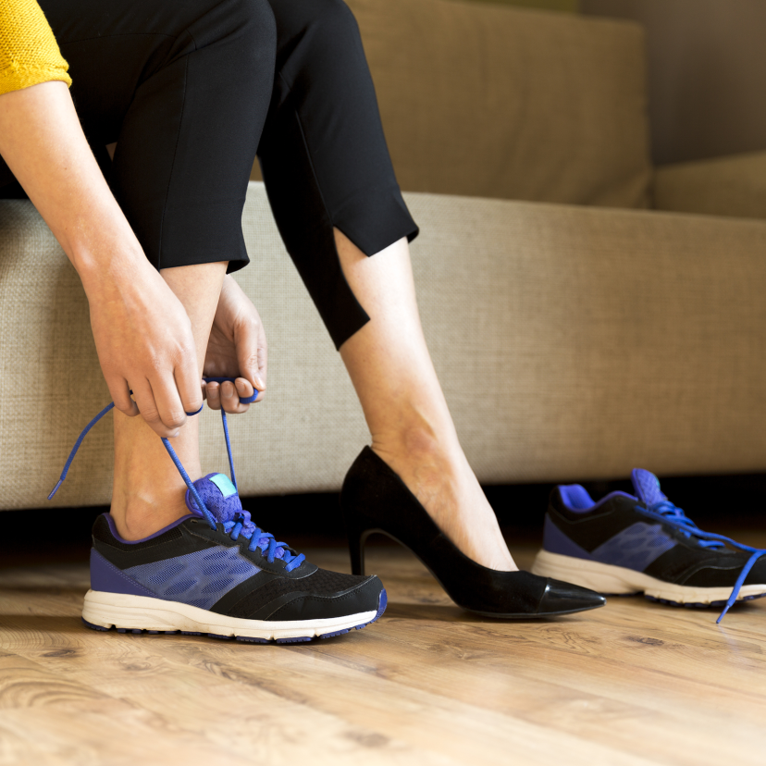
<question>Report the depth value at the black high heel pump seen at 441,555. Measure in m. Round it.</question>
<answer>That's 1.3 metres.</answer>
